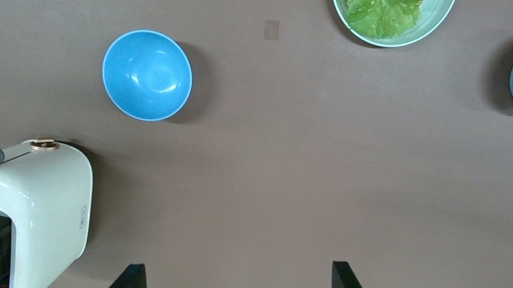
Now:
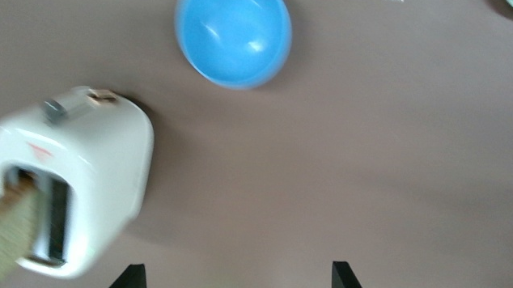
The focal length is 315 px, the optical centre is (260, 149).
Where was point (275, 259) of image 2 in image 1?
[222, 278]
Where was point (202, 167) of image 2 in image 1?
[142, 198]
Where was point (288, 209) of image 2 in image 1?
[225, 227]
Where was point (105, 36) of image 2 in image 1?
[45, 93]
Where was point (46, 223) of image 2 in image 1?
out of view
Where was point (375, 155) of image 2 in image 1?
[288, 166]
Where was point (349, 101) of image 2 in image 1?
[257, 123]
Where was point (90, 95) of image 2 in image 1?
[32, 143]
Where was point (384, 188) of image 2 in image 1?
[304, 195]
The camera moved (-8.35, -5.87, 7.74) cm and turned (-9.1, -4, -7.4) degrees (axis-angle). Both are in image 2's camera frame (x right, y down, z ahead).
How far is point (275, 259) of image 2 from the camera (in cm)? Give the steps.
Match in image 1: (222, 278)
Lens distortion: small
Corrected for the turn = (222, 278) rotated by (9.1, 4, 7.4) degrees = (233, 218)
Disparity in x = 233 - 275 = -42 px
Pixels from centre = 233 - 260 = -27 px
Depth = (focal length * move right - pixels from centre * move ahead) / disparity = (315 * (-8.35) - (-27) * 7.74) / (-42) = (-2630.25 - (-208.98)) / (-42) = -2421.27 / (-42) = 57.6 cm
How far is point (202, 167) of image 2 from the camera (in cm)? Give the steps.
Match in image 1: (142, 198)
Lens distortion: small
Corrected for the turn = (142, 198) rotated by (9.1, 4, 7.4) degrees = (165, 133)
Disparity in x = 165 - 202 = -37 px
Pixels from centre = 165 - 260 = -95 px
Depth = (focal length * move right - pixels from centre * move ahead) / disparity = (315 * (-8.35) - (-95) * 7.74) / (-37) = (-2630.25 - (-735.3)) / (-37) = -1894.95 / (-37) = 51.2 cm
